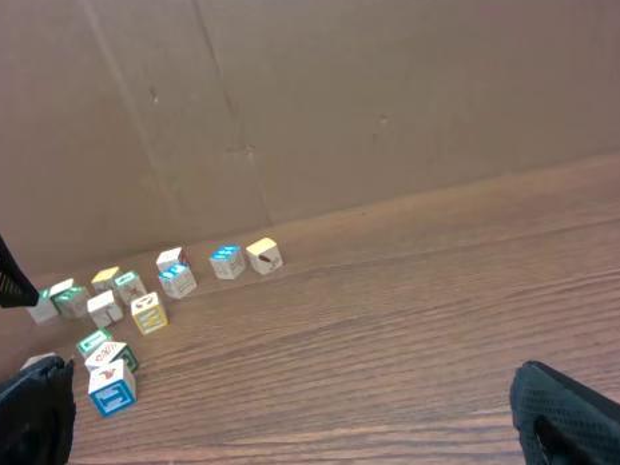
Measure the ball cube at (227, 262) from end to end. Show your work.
True size ~ 4.4 cm
Endpoints: (221, 246), (234, 278)
Apparent size = sqrt((234 - 221)**2 + (278 - 246)**2) = 35 px
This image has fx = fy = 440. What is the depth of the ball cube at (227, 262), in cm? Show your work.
Depth = focal length * true size / apparent size = 440 * 4.4 / 35 = 55.3 cm
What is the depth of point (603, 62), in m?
0.518
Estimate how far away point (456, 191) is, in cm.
58.6
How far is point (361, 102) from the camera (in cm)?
56.9
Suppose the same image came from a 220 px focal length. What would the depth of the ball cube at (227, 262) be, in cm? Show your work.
Depth = focal length * true size / apparent size = 220 * 4.4 / 35 = 27.7 cm
